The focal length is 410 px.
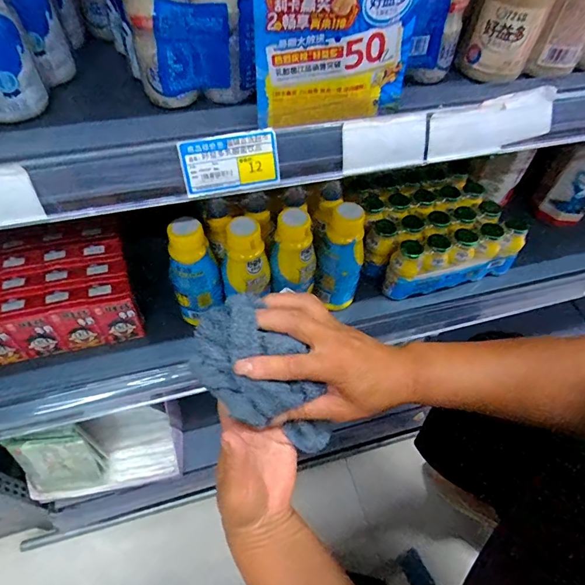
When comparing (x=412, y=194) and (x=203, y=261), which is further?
(x=412, y=194)

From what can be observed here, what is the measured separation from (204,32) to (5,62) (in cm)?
13.3

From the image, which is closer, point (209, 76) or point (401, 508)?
point (209, 76)

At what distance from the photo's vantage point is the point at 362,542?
2.821 feet

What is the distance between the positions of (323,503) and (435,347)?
25.04 inches

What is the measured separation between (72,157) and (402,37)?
24.4 centimetres

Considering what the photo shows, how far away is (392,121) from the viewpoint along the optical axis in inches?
13.12

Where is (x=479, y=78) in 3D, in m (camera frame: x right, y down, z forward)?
(0.165, -0.189, 0.366)

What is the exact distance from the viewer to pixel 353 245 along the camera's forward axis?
52.2cm

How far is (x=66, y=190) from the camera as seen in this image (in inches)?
11.63

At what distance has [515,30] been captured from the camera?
0.33m

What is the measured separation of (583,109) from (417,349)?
0.872 ft

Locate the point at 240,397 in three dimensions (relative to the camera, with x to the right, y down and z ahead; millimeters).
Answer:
(-42, 85, 333)

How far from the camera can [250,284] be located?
0.52m

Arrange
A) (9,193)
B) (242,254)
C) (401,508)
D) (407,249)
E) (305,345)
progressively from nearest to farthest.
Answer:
1. (9,193)
2. (305,345)
3. (242,254)
4. (407,249)
5. (401,508)

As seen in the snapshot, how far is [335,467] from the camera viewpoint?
0.92 meters

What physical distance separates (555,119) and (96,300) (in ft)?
1.72

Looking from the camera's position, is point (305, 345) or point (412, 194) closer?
point (305, 345)

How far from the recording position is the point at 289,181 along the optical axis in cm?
33.3

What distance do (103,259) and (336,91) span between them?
1.253ft

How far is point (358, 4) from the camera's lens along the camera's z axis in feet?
0.85

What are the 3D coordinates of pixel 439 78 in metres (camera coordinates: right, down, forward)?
(0.128, -0.186, 0.360)

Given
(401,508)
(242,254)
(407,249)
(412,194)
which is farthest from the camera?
(401,508)
